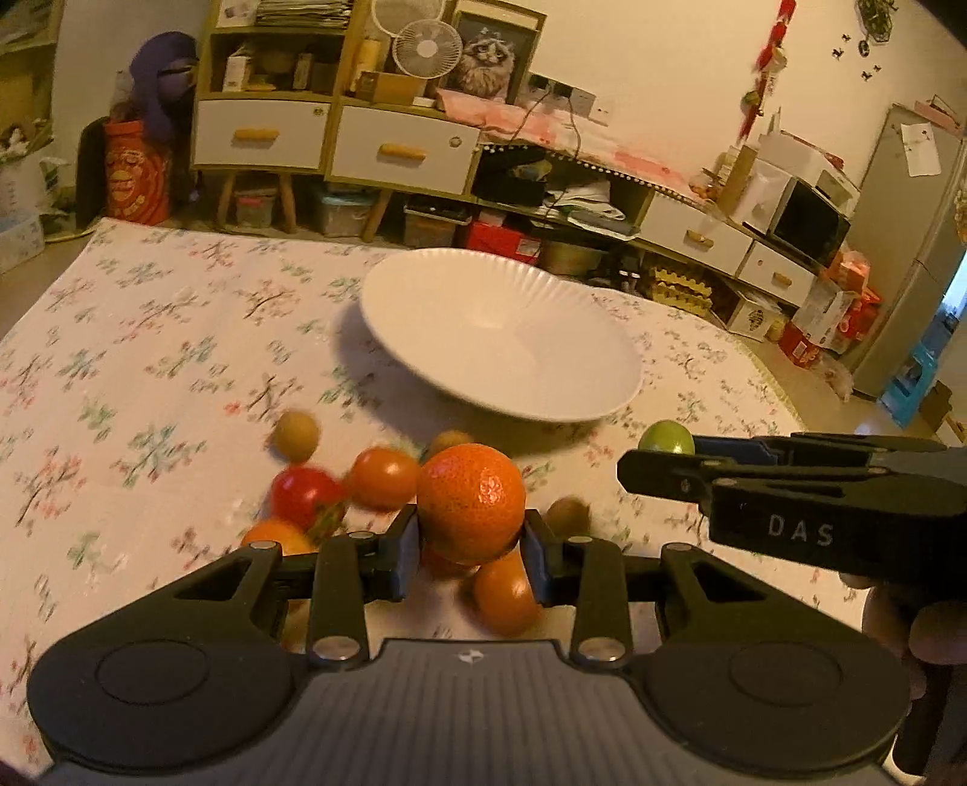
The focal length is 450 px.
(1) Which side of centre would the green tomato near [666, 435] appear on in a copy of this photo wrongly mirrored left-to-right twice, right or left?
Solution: right
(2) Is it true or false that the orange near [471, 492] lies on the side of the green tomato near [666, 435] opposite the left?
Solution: false
